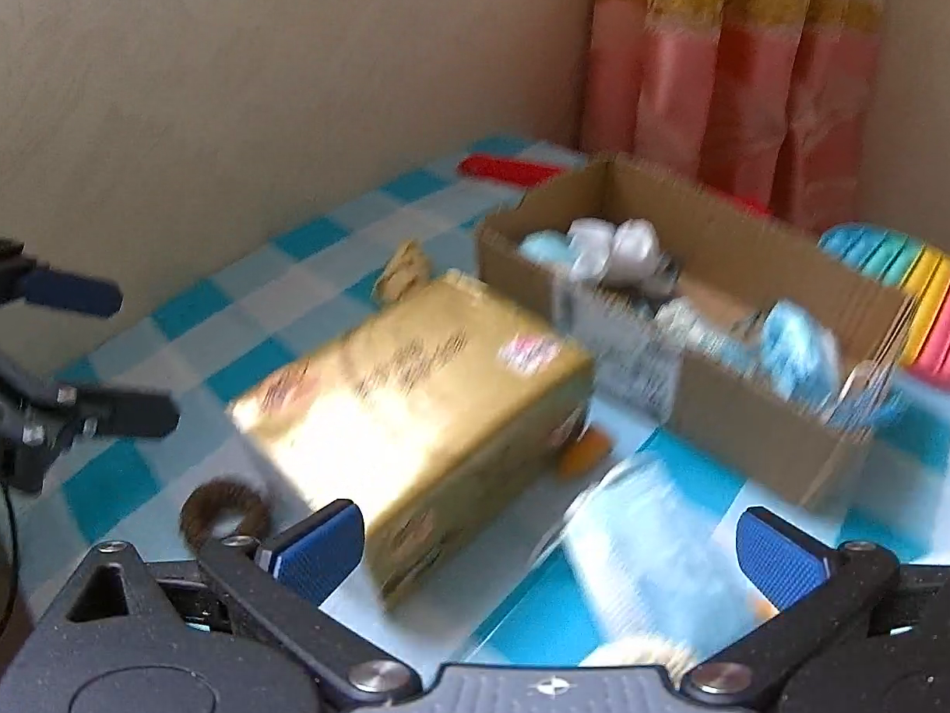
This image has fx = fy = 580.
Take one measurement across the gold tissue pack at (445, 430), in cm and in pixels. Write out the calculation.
Real span ≈ 10.3 cm
Edges: (359, 325), (505, 503)
Apparent span = √((505 − 359)² + (503 − 325)²) = 230 px
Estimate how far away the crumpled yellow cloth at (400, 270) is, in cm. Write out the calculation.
Real span ≈ 4.0 cm
Edges: (373, 288), (426, 255)
Apparent span = √((426 − 373)² + (288 − 255)²) = 62 px
Depth = focal length × real span / apparent span = 580 × 4.0 / 62 = 37.4 cm
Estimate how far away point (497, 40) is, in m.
0.516
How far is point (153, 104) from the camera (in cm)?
28.0
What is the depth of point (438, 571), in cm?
23.3
